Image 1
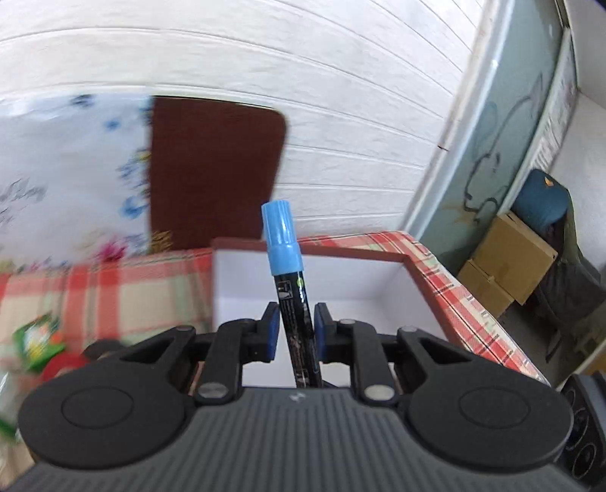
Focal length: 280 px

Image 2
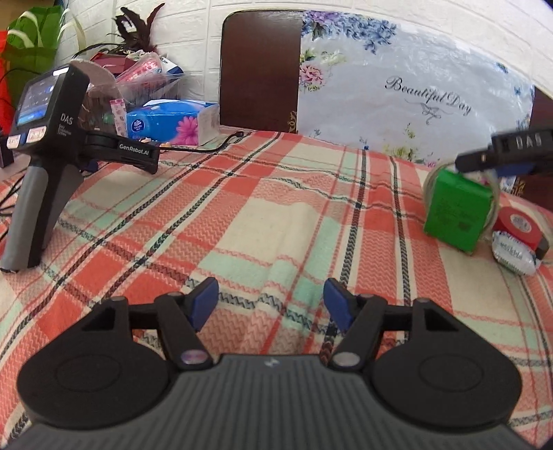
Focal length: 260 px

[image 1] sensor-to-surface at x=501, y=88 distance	24 inches
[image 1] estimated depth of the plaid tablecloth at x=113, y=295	12 inches
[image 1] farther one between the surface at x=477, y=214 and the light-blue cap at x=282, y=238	The surface at x=477, y=214
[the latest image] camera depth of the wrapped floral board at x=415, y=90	13 inches
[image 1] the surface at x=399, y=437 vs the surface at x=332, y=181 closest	The surface at x=399, y=437
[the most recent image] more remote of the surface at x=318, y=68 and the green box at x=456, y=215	The surface at x=318, y=68
